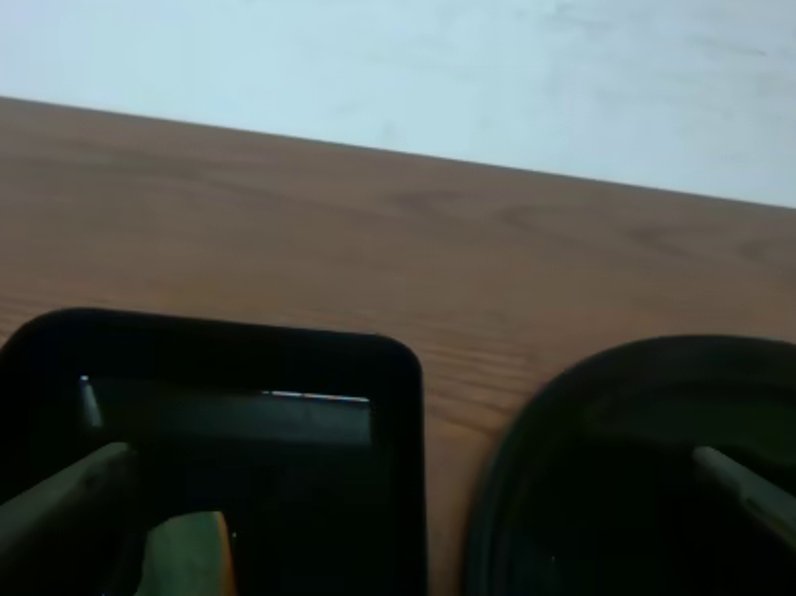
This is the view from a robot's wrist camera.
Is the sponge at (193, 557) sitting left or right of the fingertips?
Left, no doubt.

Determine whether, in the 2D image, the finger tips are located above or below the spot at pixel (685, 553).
The finger tips appear above the spot at pixel (685, 553) in the 2D image.

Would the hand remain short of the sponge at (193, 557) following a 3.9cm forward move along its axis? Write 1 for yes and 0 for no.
1

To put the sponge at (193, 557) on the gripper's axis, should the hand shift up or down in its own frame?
It's down in the gripper's frame.

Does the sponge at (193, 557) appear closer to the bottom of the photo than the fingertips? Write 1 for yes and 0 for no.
1.

